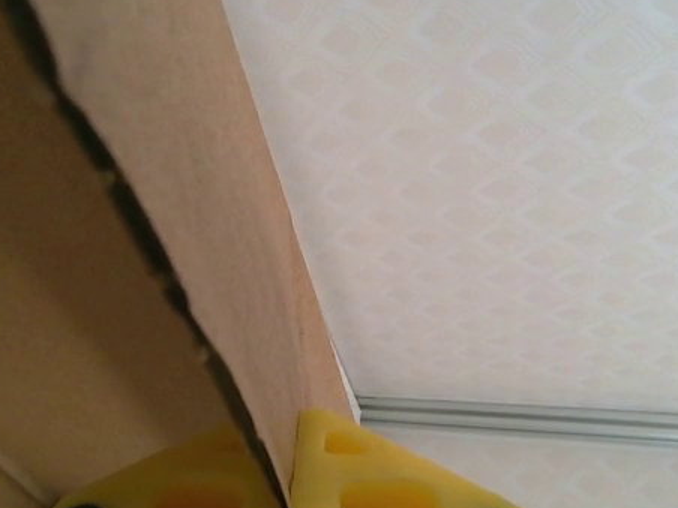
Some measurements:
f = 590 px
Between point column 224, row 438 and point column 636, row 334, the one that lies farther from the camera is point column 636, row 334.
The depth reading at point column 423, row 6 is 40.0 centimetres.
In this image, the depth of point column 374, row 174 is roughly 53.0 centimetres.
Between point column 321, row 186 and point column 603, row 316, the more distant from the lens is point column 603, row 316.
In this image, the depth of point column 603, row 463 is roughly 79.6 centimetres.
